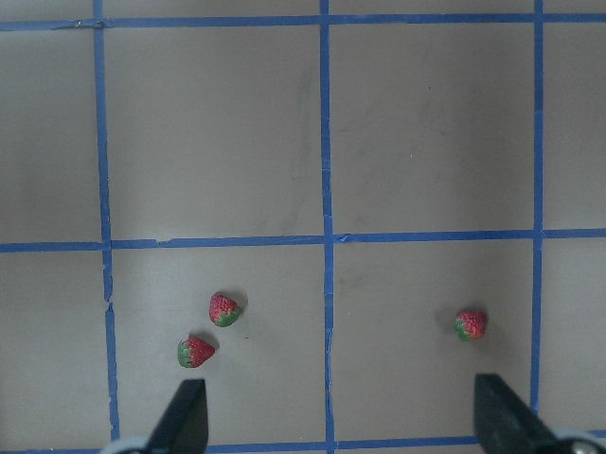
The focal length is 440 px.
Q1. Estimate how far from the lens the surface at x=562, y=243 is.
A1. 49.6 cm

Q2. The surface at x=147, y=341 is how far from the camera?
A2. 49.1 cm

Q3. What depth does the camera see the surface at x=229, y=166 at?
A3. 48.1 cm

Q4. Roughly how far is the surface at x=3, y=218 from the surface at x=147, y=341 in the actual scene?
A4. 20.6 cm

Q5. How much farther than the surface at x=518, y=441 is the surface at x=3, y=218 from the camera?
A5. 36.2 cm

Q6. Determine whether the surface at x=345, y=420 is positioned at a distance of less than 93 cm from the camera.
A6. yes

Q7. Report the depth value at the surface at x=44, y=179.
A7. 47.5 cm

